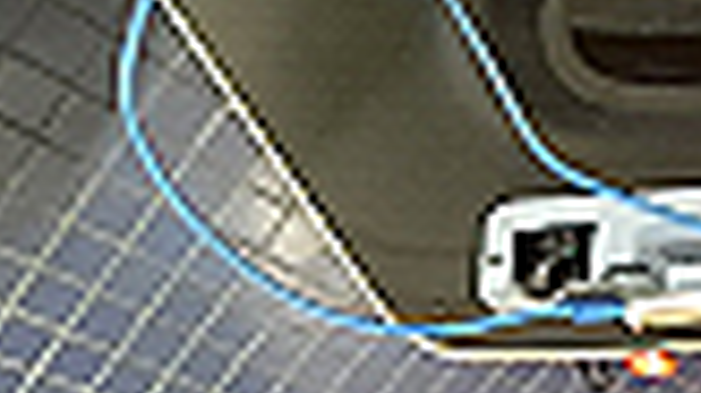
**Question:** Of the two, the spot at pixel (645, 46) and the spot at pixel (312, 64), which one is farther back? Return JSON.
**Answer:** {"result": "spot at pixel (645, 46)"}

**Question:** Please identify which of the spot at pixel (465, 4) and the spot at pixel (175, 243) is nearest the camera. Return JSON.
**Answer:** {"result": "spot at pixel (465, 4)"}

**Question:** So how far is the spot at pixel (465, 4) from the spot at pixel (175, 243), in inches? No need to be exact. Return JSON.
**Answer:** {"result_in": 18}

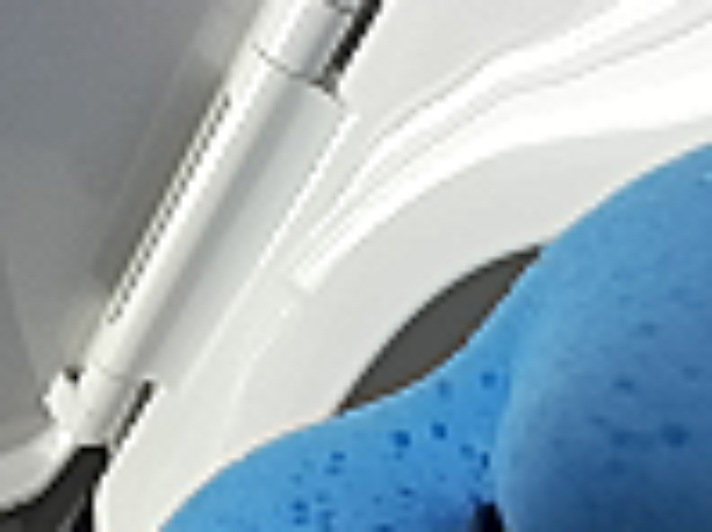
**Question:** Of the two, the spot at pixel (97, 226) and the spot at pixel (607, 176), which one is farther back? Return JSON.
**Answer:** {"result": "spot at pixel (97, 226)"}

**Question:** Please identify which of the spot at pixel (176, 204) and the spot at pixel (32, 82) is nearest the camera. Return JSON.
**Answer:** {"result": "spot at pixel (32, 82)"}

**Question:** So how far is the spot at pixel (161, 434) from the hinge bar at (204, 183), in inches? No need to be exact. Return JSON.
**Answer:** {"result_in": 4}

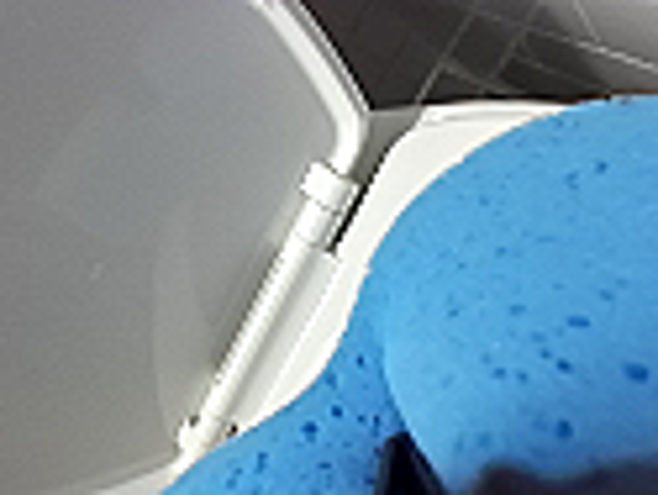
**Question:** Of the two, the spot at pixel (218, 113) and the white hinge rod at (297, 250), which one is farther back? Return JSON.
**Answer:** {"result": "white hinge rod at (297, 250)"}

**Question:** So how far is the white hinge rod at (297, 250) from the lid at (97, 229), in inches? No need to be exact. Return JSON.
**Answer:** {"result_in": 4}

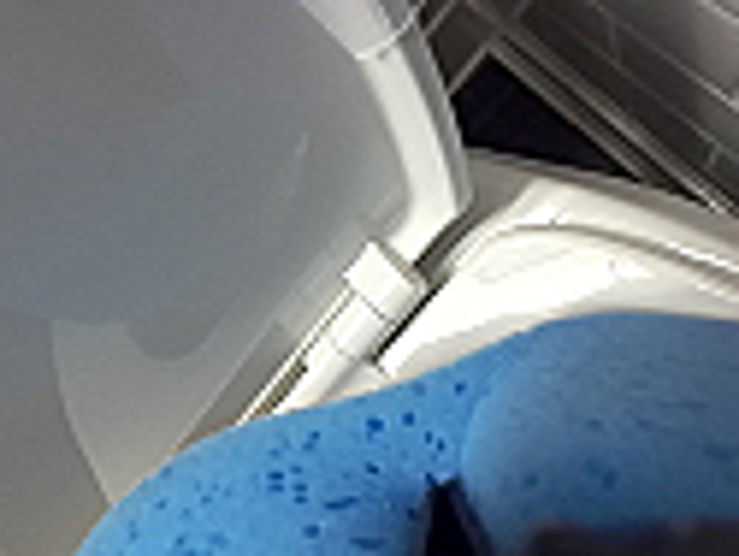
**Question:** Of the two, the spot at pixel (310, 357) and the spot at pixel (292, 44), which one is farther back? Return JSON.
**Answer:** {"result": "spot at pixel (310, 357)"}

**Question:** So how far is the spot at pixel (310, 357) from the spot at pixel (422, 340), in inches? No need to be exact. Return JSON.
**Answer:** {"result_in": 2}

